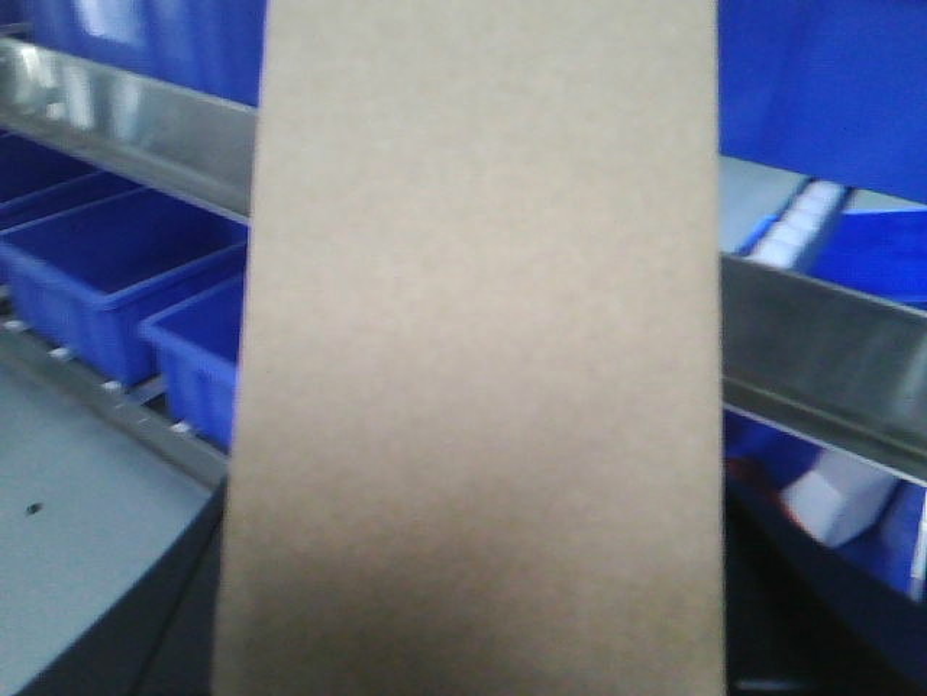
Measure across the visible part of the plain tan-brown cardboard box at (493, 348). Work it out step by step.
Actual size ≈ 5.5 cm
Endpoints: (242, 348), (719, 348)
Size in pixels = 719 - 242 = 477 px
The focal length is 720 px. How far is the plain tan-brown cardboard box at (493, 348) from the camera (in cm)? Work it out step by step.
Depth = focal length * actual size / size in pixels = 720 * 5.5 / 477 = 8.3 cm
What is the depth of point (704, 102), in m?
0.088
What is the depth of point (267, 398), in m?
0.083
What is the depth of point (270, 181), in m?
0.087
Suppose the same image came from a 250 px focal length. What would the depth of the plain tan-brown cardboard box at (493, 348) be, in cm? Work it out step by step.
Depth = focal length * actual size / size in pixels = 250 * 5.5 / 477 = 2.9 cm
